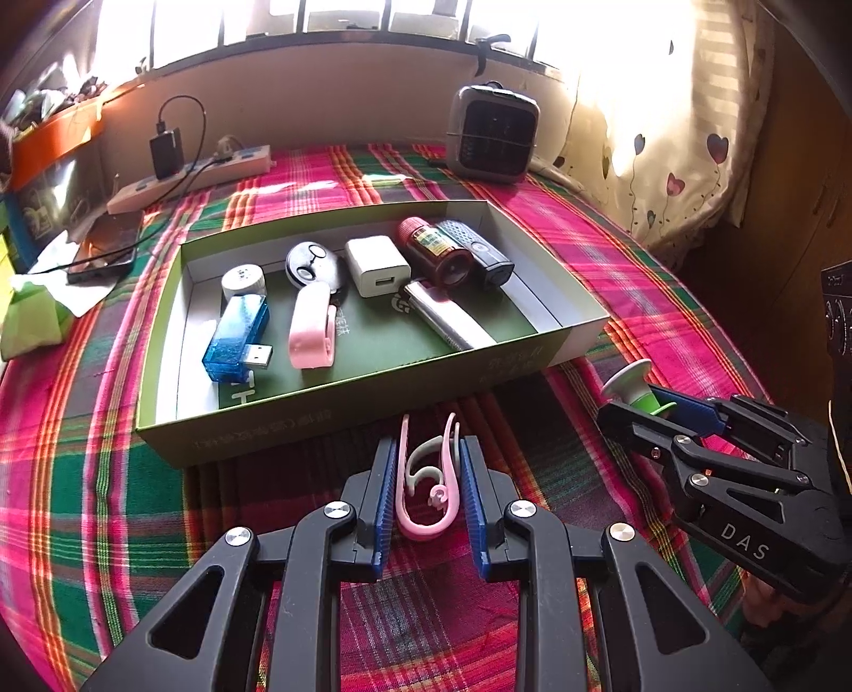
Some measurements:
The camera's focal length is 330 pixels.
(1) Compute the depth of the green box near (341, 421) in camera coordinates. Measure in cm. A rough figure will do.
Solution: About 13 centimetres.
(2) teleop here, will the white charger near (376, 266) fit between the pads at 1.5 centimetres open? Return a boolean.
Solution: False
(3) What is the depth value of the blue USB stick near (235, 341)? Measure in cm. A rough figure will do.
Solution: About 14 centimetres.
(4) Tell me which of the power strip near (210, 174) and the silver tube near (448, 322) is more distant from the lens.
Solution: The power strip.
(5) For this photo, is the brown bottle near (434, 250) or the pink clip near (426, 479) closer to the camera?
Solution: The pink clip.
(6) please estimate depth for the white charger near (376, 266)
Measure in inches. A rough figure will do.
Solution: About 7 inches.
